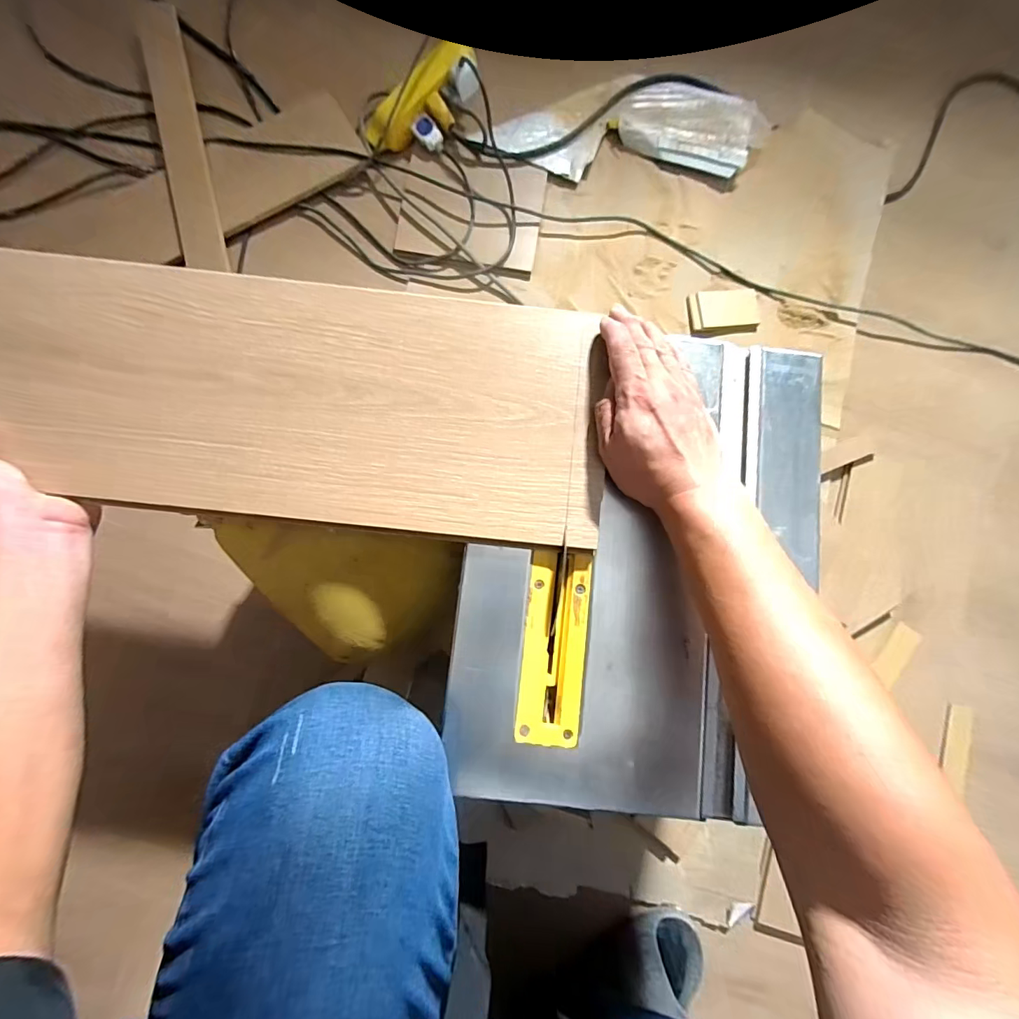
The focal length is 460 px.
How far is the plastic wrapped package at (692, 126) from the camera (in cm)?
75.2
